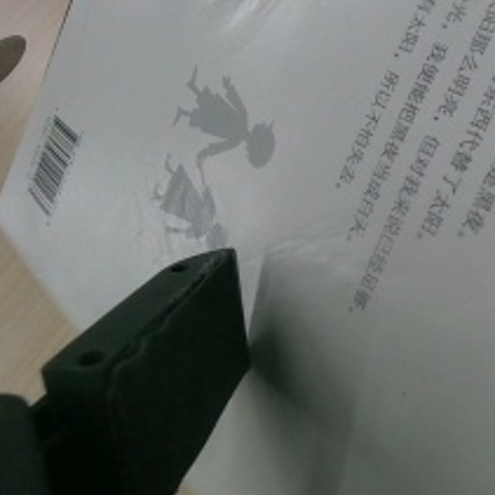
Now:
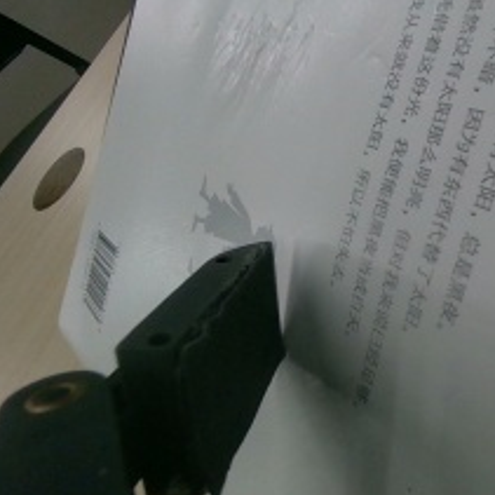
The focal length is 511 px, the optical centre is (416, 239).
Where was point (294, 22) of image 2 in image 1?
out of view
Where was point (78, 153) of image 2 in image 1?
[17, 41]
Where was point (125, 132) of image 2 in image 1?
[89, 10]
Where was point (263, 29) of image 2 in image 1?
out of view
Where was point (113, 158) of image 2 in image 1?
[72, 38]
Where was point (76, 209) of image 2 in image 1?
[12, 103]
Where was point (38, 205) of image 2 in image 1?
out of view
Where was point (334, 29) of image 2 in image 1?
out of view
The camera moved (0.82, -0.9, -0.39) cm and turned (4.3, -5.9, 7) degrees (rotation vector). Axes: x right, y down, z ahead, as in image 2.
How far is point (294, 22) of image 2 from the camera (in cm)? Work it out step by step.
Same point in image 1: out of view, so can't triangulate
Estimated depth ≈ 10.1 cm
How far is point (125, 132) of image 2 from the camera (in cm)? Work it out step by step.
Same point in image 1: (89, 10)
Lens distortion: small
With the camera's turn undone = (89, 10) rotated by (-4.3, 5.9, -7) degrees = (145, 101)
Disparity in y = 101 - 132 = -31 px
Pixels from centre = 101 - 239 = -138 px
Depth = (focal length * move down - pixels from centre * move ahead) / disparity = (511 * (-0.9) - (-138) * (-0.39)) / (-31) = (-459.9 - 53.82) / (-31) = -513.72 / (-31) = 16.6 cm
